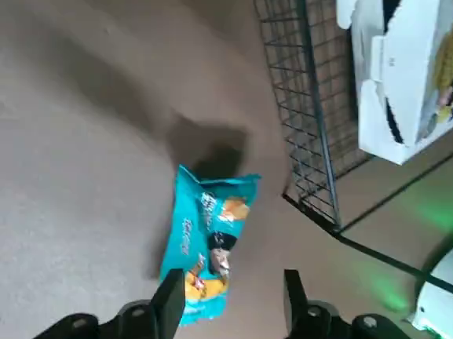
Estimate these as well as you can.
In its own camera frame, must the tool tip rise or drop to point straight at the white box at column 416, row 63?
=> up
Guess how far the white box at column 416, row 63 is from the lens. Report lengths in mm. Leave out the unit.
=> 177
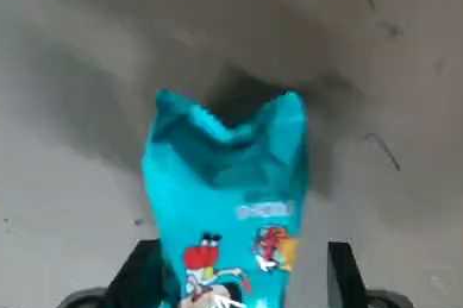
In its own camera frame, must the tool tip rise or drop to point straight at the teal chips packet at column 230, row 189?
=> up
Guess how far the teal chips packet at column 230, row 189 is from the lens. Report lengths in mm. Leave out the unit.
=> 131
